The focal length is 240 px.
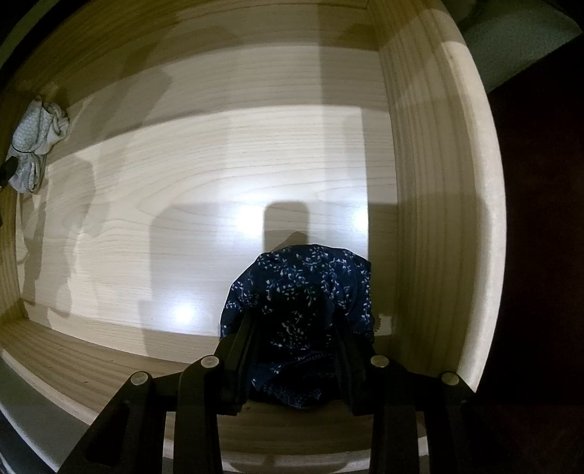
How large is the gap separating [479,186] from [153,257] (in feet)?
0.57

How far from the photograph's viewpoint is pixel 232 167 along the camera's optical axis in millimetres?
137

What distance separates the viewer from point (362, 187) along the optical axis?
0.451 ft

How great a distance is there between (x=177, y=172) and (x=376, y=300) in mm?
150

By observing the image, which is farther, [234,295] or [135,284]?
[135,284]

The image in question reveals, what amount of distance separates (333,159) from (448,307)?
10.0 centimetres

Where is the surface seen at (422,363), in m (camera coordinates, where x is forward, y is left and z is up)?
(0.096, -0.066, -0.063)

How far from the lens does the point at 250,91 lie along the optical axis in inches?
5.21

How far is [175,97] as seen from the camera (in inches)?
5.18

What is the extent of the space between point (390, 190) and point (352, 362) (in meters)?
0.10

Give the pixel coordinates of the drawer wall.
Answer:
[427, 223]

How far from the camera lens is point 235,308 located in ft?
0.37

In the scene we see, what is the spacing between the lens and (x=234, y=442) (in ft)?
0.29

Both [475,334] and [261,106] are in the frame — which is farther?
[261,106]

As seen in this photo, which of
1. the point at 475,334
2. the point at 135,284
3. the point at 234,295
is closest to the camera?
the point at 475,334

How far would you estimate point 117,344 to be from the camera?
145mm

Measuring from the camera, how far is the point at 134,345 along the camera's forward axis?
145 millimetres

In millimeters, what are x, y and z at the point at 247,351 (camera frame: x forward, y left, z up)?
(85, 18, -44)
